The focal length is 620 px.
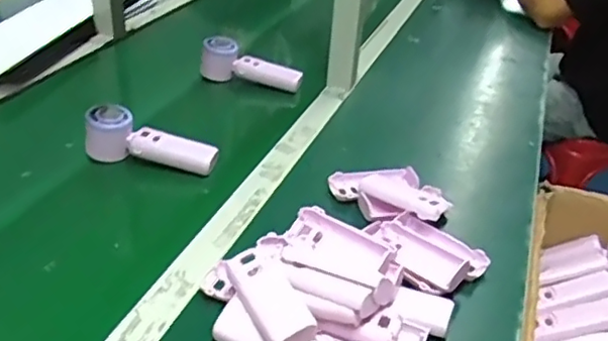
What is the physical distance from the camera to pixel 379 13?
176.9 cm

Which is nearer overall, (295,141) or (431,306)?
(431,306)

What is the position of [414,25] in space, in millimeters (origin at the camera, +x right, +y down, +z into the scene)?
(232, -305, 1293)

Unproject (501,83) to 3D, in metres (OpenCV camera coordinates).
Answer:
(0.341, -0.151, 1.061)

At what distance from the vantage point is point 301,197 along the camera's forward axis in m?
0.725

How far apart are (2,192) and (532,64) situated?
2.939 feet

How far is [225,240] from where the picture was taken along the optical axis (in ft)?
2.120

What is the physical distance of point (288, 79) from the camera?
0.962 metres

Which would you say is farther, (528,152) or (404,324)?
(528,152)

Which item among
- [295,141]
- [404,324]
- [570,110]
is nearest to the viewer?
[404,324]

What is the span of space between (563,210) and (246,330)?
1.615 ft

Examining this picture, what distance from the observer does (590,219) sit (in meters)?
0.800

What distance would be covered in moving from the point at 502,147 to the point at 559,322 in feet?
0.868

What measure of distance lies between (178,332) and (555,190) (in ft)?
1.682

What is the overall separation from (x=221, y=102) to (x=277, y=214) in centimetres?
34.3

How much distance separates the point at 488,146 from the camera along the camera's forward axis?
2.846 feet

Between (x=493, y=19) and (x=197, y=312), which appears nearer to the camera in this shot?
(x=197, y=312)

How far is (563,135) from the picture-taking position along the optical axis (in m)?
1.502

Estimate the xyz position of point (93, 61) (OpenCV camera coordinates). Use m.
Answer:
(-0.381, -0.198, 1.112)

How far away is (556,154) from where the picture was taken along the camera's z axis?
1.589 metres

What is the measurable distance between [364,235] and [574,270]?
1.007 feet

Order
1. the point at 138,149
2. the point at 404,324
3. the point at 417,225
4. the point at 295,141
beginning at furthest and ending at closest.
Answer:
the point at 295,141 → the point at 138,149 → the point at 417,225 → the point at 404,324

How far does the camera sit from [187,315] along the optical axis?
55.8cm
